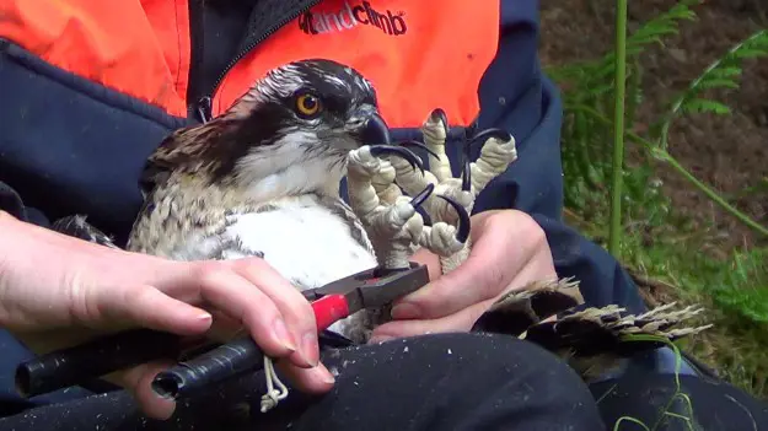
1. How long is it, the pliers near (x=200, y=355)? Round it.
Approx. 7 inches
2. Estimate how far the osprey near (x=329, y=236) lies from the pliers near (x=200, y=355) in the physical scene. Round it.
Approx. 8 inches
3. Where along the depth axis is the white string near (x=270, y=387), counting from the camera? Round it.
Approx. 35 inches
